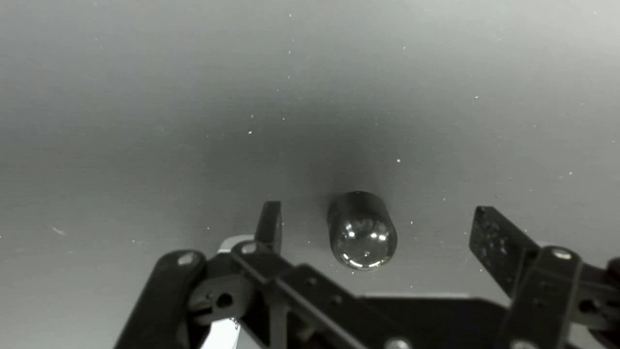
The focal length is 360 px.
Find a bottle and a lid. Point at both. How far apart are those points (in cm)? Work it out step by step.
Bottle: at (224, 334), depth ~ 27.7 cm
Lid: at (362, 231), depth ~ 26.1 cm
Offset in the image plane ~ 13.4 cm
Depth offset = 27.7 - 26.1 = 1.6 cm
Total distance = sqrt(offset in the image plane**2 + depth offset**2) = sqrt(13.4**2 + 1.6**2) = 13.5 cm
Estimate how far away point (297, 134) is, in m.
0.28
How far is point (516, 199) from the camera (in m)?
0.30
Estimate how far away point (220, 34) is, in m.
0.25
